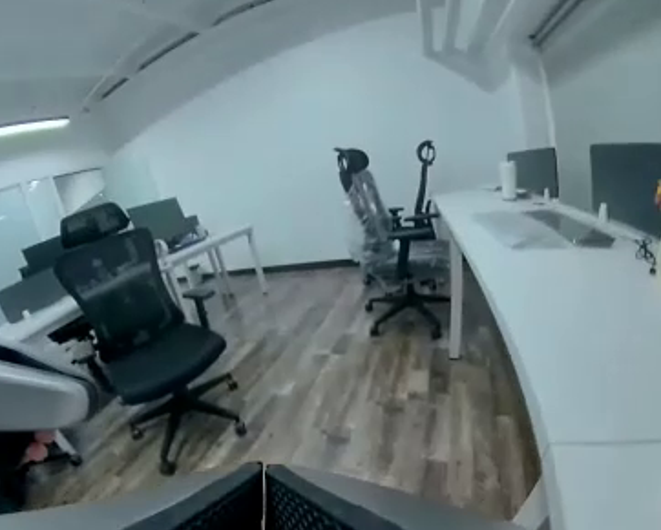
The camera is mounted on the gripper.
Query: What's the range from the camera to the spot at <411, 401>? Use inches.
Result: About 46.8 in.
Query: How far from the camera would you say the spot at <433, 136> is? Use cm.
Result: About 266.6 cm.
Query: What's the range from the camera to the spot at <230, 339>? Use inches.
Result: About 80.5 in.
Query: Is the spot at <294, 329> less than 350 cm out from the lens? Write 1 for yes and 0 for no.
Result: 1
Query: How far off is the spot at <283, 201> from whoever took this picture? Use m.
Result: About 3.287 m.
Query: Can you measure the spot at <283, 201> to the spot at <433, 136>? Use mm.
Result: About 1719 mm.
